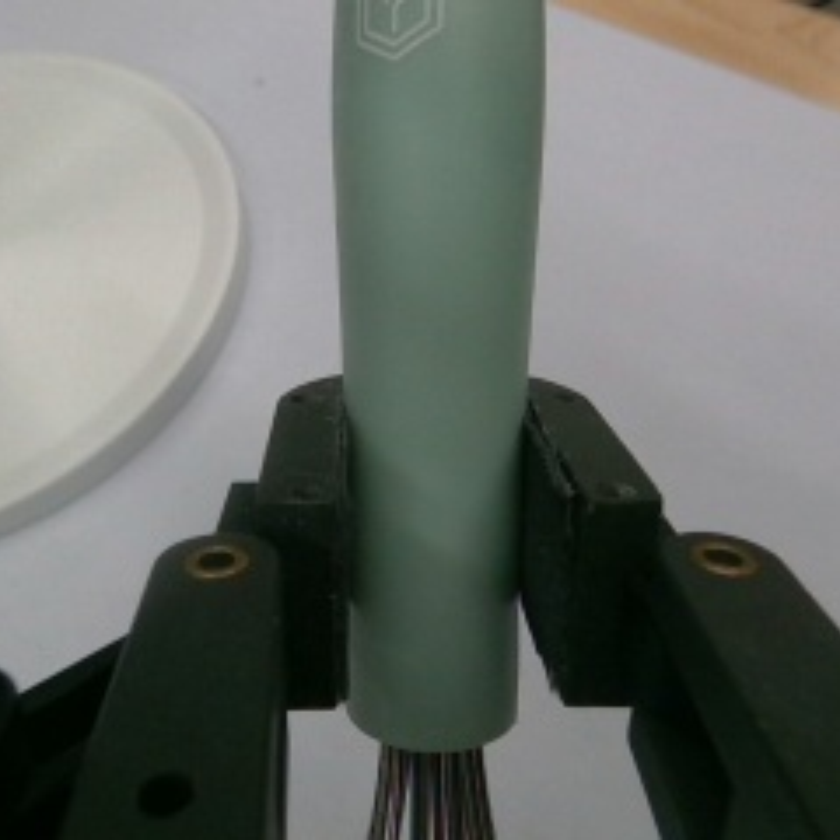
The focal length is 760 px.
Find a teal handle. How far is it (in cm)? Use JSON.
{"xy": [439, 61], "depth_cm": 7.7}
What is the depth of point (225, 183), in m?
0.26
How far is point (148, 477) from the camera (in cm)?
22.4
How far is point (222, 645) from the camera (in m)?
0.06
